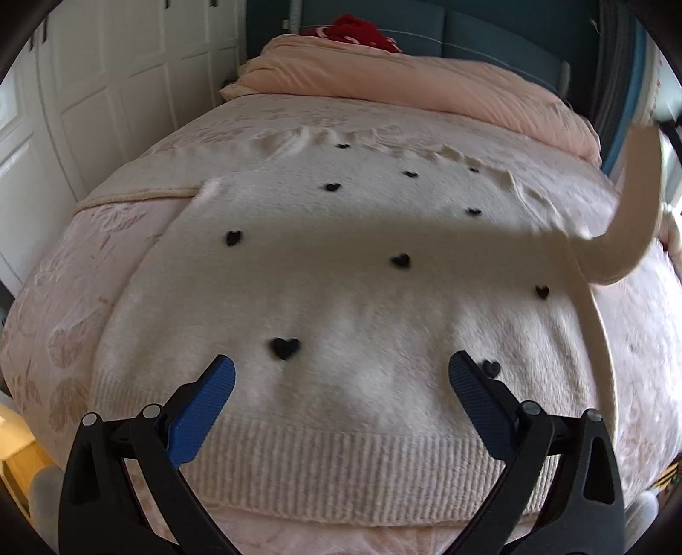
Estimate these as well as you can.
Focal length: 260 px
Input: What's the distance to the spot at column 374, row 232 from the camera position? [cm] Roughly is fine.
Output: 26
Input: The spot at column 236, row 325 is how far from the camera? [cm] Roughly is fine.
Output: 18
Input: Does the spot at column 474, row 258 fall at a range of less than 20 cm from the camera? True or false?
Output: false
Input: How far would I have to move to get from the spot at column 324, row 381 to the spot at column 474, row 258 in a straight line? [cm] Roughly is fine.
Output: 19
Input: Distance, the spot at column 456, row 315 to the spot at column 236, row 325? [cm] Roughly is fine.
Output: 17
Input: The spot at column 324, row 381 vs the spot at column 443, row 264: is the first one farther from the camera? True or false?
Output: false
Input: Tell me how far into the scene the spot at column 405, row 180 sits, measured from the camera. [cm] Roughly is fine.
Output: 33
